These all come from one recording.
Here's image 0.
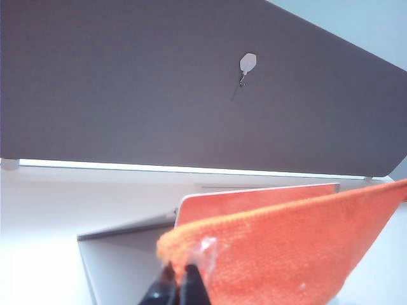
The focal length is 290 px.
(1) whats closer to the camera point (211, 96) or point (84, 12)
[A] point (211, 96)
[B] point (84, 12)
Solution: B
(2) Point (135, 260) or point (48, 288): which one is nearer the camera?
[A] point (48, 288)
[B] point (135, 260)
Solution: A
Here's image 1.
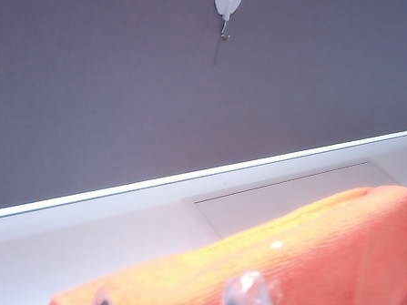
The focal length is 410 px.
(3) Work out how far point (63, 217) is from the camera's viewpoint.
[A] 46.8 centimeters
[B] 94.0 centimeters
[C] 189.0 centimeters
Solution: A
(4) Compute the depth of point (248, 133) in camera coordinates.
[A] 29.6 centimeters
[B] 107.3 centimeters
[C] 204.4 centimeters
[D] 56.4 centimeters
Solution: D
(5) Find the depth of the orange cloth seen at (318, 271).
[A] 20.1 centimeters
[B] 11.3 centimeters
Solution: A
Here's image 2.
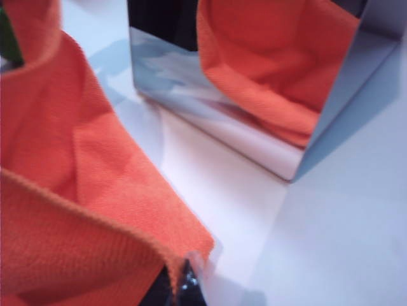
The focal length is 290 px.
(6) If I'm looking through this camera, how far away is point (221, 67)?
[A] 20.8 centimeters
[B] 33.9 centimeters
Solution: A
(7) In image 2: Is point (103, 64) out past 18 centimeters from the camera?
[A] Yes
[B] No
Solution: A
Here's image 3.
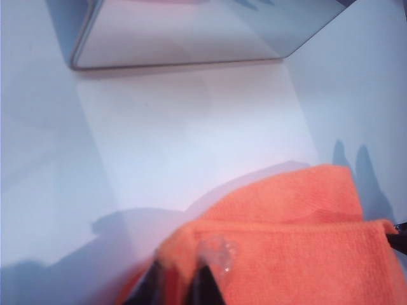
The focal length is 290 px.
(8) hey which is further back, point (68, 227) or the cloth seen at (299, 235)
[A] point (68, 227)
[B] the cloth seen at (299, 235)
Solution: B
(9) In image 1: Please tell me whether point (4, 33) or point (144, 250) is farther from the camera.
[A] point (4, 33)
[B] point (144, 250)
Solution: B
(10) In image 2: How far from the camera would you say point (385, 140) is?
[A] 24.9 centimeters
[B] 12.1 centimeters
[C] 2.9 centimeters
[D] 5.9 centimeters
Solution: A
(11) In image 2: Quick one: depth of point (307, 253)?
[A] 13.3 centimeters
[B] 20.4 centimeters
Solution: B
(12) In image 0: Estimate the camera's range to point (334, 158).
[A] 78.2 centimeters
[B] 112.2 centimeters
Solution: A
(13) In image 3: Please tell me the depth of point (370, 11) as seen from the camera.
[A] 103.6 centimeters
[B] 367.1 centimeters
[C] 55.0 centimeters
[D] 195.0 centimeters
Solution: C
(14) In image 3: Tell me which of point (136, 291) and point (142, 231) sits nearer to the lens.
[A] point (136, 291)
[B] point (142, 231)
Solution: A
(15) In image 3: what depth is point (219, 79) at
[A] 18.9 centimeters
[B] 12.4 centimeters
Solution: A
